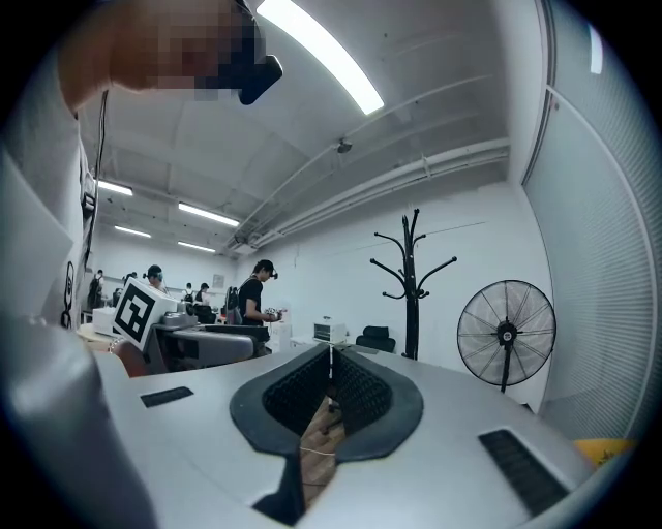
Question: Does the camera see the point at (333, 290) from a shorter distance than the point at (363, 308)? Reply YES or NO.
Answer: NO.

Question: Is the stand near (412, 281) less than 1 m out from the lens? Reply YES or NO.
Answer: YES.

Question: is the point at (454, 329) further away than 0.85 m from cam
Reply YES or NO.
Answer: YES.

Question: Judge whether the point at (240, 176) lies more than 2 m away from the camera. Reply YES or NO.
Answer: YES.

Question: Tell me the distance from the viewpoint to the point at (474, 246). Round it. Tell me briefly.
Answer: The point at (474, 246) is at a depth of 1.4 m.

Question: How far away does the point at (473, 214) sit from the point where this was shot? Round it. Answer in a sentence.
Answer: From the look of it, the point at (473, 214) is 1.4 m from the camera.

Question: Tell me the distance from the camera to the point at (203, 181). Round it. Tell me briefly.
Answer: The scene depth at the point at (203, 181) is 2.5 m.

